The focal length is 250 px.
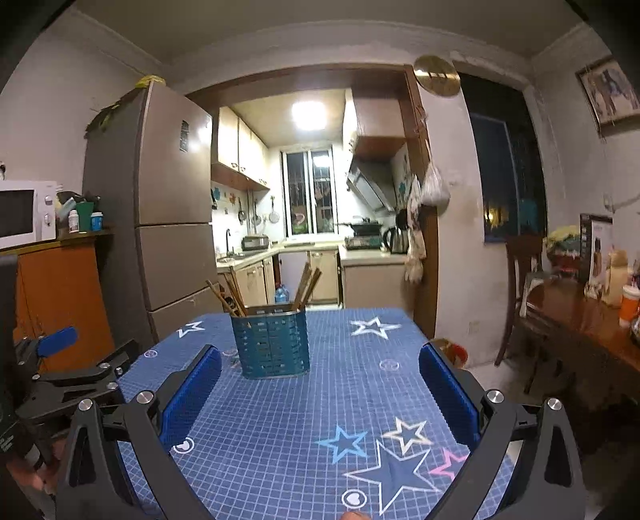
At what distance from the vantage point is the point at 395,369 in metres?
0.469

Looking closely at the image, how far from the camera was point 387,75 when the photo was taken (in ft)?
4.076

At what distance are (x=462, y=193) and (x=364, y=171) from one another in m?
1.081

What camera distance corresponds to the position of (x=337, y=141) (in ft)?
10.920

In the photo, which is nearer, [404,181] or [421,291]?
[421,291]

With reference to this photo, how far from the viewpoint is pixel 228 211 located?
9.467 ft

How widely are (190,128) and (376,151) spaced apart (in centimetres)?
150.3

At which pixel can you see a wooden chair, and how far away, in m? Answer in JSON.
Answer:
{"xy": [520, 280], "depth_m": 1.284}

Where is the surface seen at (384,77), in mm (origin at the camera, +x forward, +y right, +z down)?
(1283, 462, -1369)

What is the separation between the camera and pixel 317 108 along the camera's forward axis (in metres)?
2.235

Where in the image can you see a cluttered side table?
(592, 316)

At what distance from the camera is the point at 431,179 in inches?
49.37

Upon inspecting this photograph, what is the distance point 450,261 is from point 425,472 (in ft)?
4.521

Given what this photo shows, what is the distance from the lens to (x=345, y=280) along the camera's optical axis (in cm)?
172.5

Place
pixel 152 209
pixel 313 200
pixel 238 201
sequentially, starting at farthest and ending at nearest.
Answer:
pixel 313 200, pixel 238 201, pixel 152 209

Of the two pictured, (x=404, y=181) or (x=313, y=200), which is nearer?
(x=404, y=181)

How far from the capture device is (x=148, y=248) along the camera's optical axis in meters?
0.828

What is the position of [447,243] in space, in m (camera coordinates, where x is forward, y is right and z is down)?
(1.347, 0.781, -0.181)

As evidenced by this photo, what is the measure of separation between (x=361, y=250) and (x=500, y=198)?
126.6 cm
